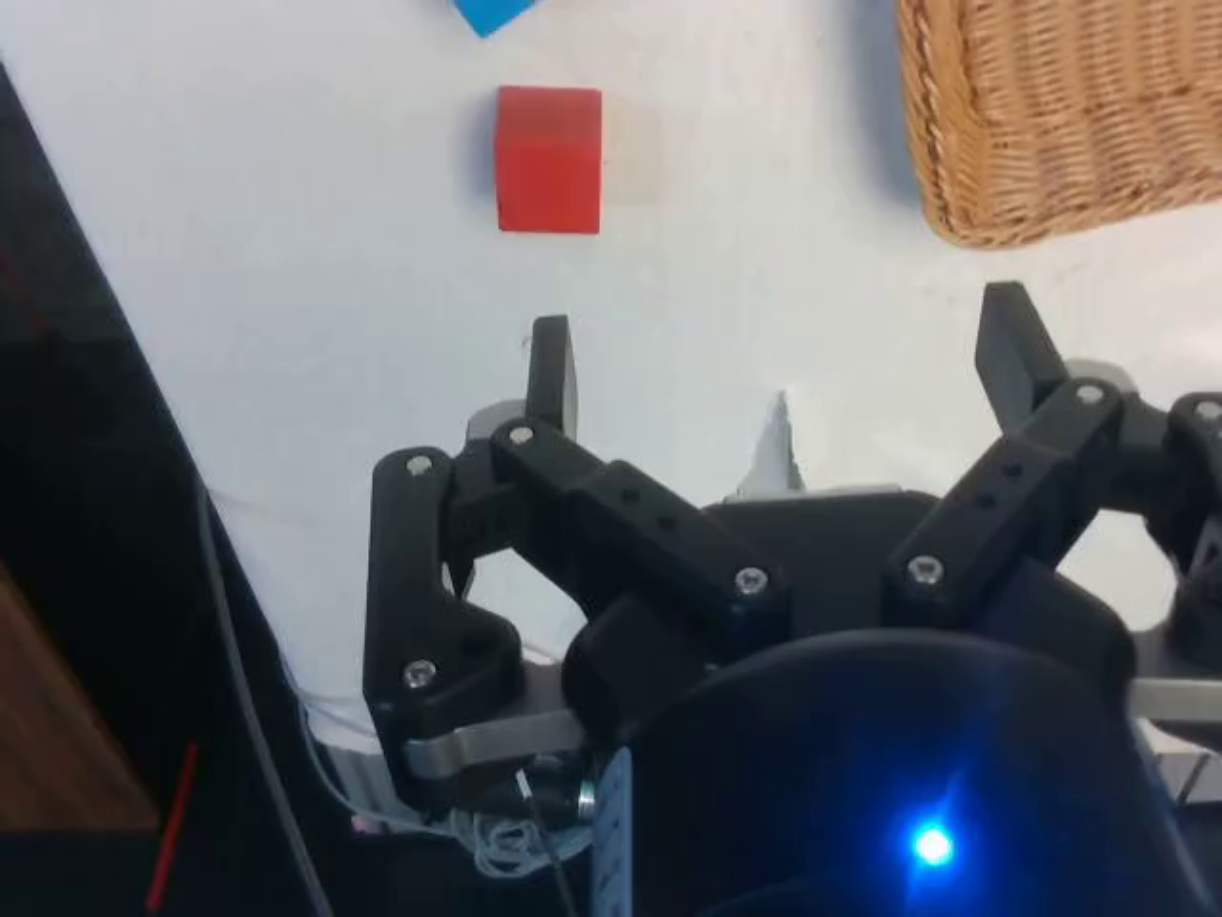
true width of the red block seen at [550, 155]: 5.0 centimetres
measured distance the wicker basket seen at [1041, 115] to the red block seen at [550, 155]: 23.4 centimetres
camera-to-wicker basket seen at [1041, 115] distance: 55.5 centimetres
